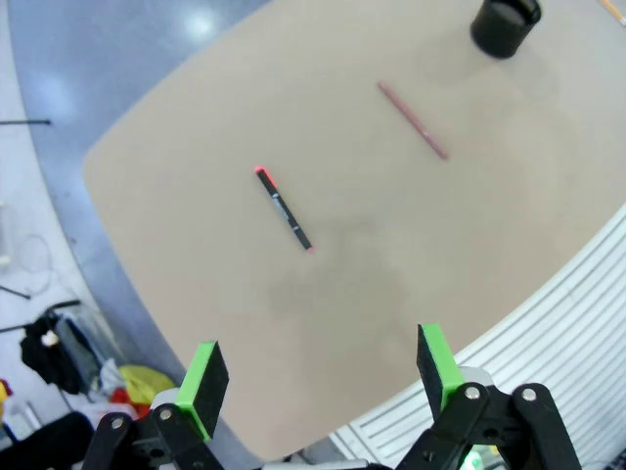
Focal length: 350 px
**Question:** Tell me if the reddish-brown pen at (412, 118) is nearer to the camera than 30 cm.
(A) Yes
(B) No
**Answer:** B

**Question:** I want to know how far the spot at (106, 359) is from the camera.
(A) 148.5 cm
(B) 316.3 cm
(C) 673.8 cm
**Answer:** A

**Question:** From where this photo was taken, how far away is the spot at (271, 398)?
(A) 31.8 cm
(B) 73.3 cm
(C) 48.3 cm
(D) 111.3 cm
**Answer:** C

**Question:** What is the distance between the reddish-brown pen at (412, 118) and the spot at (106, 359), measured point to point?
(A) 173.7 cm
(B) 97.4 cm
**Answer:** A

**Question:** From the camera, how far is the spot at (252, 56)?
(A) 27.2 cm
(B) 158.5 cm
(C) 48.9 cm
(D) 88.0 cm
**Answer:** C

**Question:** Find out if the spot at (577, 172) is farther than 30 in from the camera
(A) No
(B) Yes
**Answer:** A

